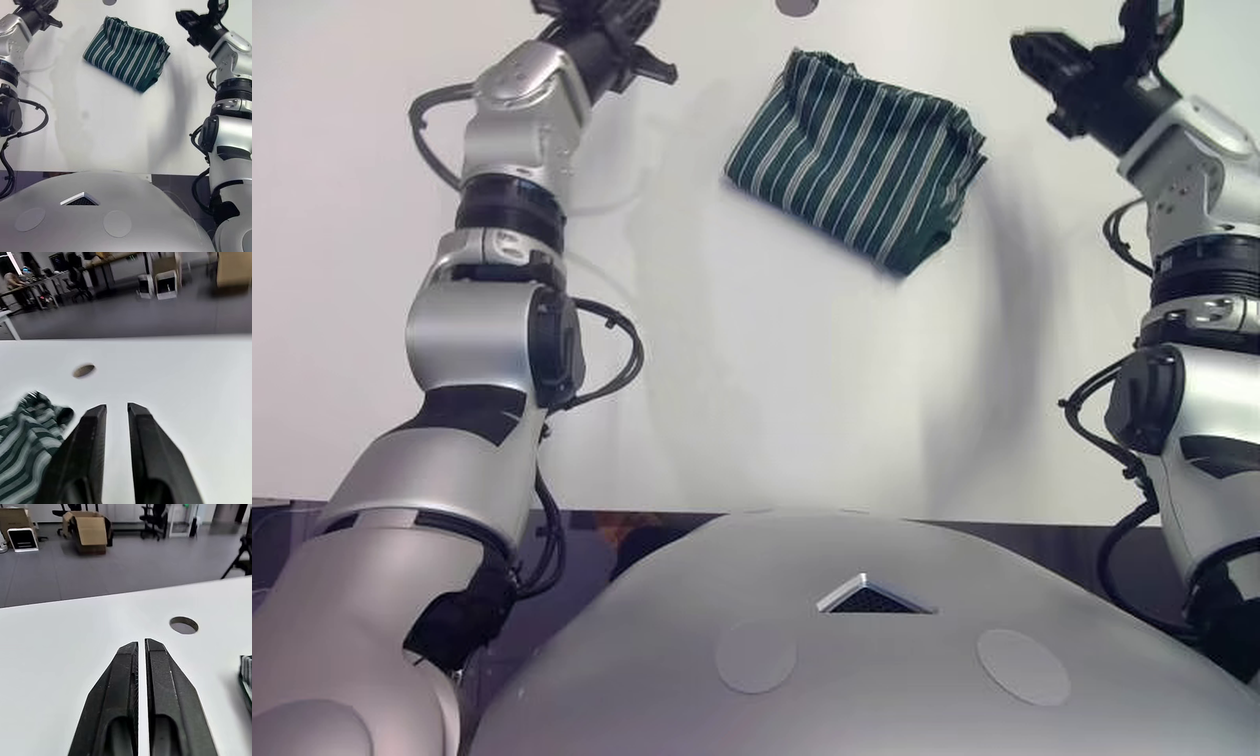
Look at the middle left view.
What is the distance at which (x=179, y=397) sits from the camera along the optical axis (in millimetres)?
237

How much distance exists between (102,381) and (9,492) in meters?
0.204

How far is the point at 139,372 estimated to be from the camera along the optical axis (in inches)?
11.95

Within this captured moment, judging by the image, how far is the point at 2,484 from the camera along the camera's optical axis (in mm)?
185

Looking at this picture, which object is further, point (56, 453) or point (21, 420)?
point (21, 420)

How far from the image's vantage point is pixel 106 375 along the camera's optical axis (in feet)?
1.042

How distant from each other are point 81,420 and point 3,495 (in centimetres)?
19.8

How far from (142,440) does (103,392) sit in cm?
22.5

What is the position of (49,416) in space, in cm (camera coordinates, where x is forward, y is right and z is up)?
(25.0, -12.2, -6.1)

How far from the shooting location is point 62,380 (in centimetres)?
34.5

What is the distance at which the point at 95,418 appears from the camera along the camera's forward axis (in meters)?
0.076

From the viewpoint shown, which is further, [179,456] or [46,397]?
[46,397]

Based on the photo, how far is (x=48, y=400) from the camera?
0.285m

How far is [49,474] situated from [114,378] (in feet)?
0.832

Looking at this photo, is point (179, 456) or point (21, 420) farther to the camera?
point (21, 420)

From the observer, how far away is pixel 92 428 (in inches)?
2.73

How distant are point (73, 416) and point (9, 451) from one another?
9.5 cm

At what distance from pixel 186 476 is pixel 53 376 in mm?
366

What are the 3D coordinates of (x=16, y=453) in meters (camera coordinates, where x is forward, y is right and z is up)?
(0.209, -0.148, -0.103)

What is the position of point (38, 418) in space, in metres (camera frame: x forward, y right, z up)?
(0.252, -0.139, -0.064)

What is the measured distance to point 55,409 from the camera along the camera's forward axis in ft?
0.864
